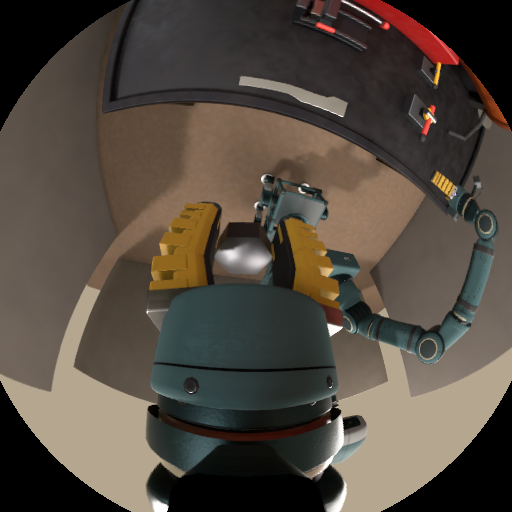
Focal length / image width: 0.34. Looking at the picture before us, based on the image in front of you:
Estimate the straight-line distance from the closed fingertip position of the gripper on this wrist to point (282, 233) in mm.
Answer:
25

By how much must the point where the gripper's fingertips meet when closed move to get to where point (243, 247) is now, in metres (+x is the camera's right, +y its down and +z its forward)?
(-0.003, 0.008, -0.004)

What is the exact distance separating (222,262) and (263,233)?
0.04 meters

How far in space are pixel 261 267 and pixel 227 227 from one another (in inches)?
1.55

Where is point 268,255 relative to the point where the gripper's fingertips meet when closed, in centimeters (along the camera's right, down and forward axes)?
(1.5, 1.3, 0.5)

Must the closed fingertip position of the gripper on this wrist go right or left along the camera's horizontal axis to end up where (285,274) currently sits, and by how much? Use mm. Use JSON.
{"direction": "right", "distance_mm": 21}

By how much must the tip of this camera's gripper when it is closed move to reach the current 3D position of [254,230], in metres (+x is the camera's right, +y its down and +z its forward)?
(0.005, -0.004, 0.000)

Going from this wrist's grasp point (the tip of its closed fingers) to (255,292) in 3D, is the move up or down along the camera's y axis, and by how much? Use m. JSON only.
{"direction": "down", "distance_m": 0.024}

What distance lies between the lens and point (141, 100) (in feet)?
0.90

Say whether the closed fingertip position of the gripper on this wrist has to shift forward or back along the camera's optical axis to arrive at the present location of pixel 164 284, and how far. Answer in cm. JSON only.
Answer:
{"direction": "back", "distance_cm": 5.9}

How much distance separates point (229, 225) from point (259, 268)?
0.04 metres

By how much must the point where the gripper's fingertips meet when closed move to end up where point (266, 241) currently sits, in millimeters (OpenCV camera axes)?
(13, 3, 8)

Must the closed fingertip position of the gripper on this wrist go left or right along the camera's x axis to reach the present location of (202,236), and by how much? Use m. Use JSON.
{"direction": "left", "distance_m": 0.021}

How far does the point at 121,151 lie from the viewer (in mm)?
959

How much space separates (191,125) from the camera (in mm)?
930

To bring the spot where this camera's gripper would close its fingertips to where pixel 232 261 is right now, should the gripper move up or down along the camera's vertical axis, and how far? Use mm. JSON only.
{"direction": "down", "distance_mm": 18}

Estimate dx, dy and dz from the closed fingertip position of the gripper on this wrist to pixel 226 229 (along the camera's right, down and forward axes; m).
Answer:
(-0.015, -0.005, 0.004)

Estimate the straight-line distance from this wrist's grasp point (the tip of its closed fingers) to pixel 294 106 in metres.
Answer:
0.47

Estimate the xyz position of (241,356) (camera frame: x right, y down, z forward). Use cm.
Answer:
(-0.3, 2.2, 3.3)

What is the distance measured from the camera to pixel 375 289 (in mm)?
2562
